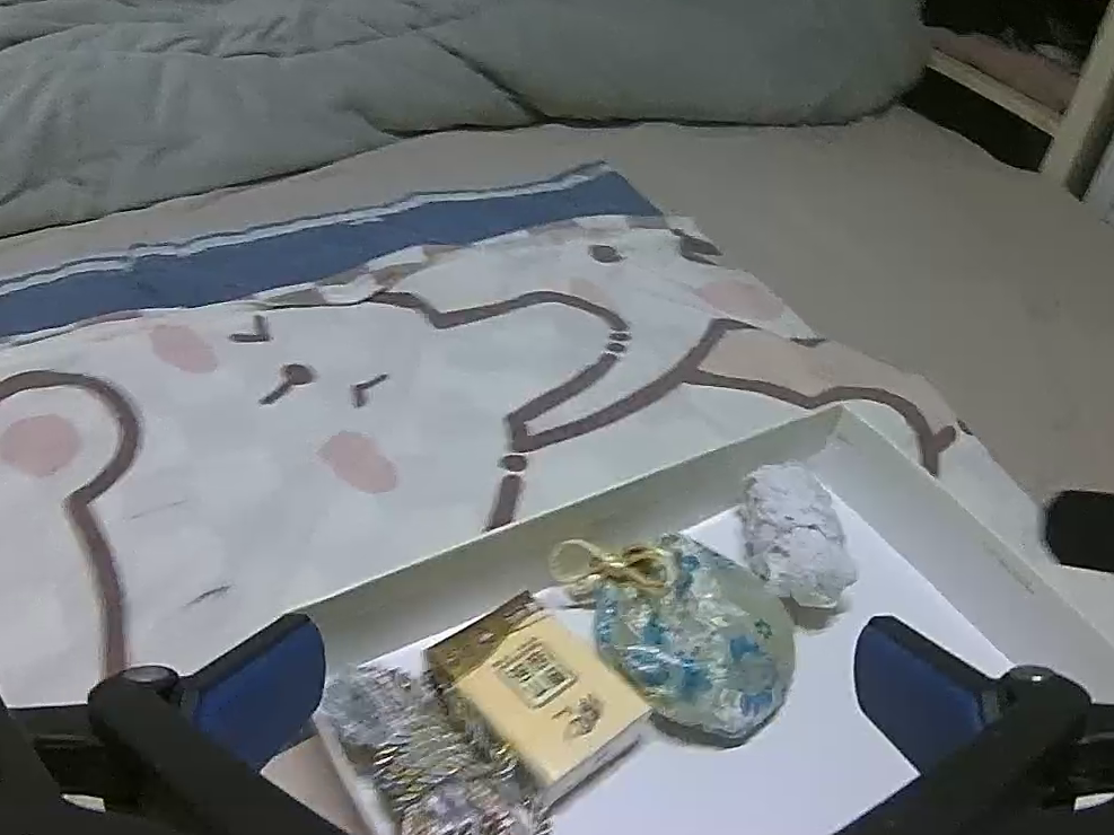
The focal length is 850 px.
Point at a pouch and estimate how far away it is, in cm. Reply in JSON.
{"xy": [694, 650], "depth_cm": 32.7}
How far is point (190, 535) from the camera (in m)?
0.349
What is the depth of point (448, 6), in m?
0.706
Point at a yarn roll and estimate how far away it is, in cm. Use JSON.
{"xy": [796, 532], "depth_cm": 37.4}
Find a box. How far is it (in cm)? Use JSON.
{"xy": [536, 695], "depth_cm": 30.4}
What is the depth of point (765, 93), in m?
0.928
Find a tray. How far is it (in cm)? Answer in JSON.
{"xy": [1015, 572], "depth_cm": 38.3}
